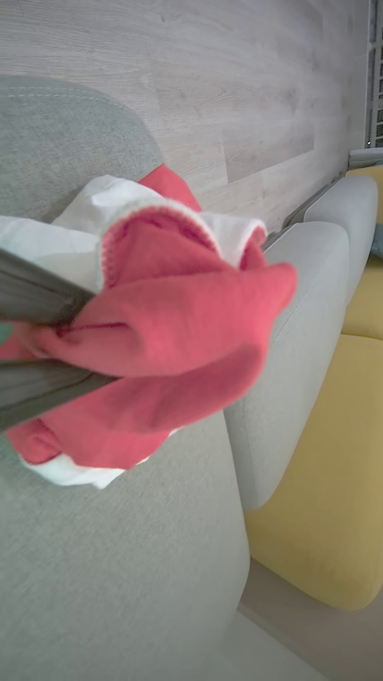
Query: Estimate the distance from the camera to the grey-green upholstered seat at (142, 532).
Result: 27.1 cm, roughly.
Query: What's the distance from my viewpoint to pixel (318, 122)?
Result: It's roughly 178.2 cm from the lens.
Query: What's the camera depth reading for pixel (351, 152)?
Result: Somewhere near 275.1 cm.
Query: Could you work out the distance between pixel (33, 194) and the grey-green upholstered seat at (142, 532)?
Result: Estimated: 31.0 cm.
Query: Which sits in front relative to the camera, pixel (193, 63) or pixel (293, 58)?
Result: Pretty sure it's pixel (193, 63).
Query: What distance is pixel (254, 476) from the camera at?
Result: About 66.5 cm.
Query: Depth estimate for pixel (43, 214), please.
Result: 15.9 cm or so.
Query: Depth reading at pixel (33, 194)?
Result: It's roughly 15.4 cm from the lens.
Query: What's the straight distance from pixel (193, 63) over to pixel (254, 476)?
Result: It comes to 116.1 cm.
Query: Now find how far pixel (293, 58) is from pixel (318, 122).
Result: My estimate is 59.3 cm.
